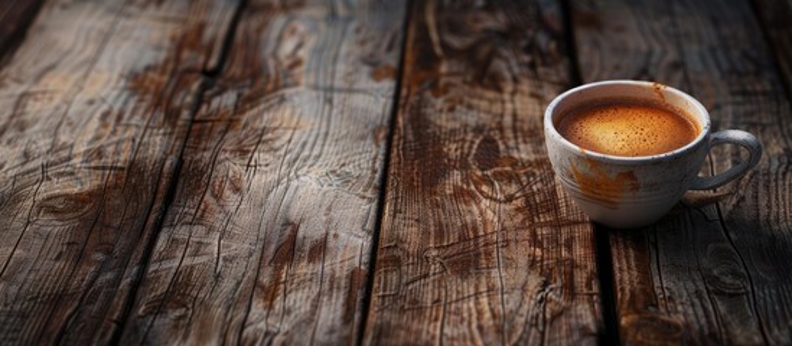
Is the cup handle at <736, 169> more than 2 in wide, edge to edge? no
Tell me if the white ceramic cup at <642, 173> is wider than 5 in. no
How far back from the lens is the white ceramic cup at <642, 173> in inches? ~30.9 in
